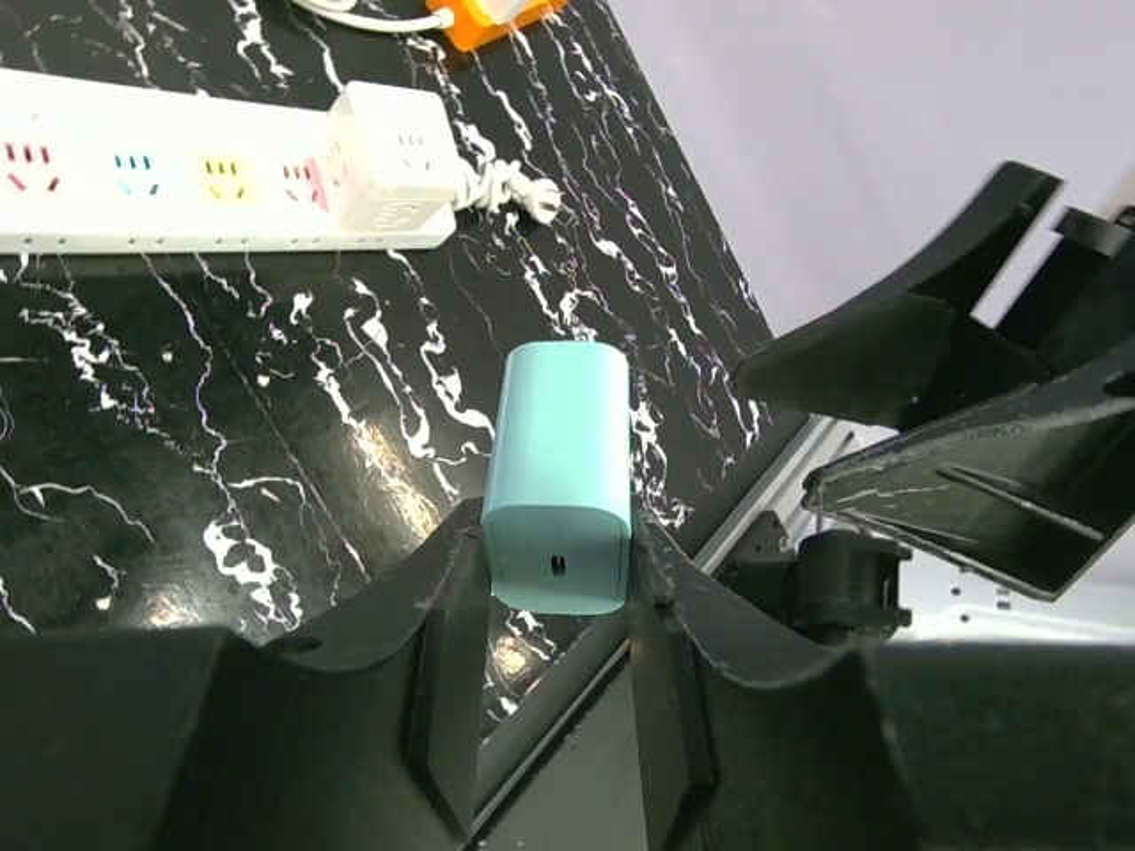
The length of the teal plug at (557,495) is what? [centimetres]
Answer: approx. 5.6 centimetres
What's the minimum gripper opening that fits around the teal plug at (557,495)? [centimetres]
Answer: approx. 2.6 centimetres
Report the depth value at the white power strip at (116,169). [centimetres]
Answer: approx. 33.4 centimetres
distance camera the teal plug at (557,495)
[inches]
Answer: approx. 4.8 inches
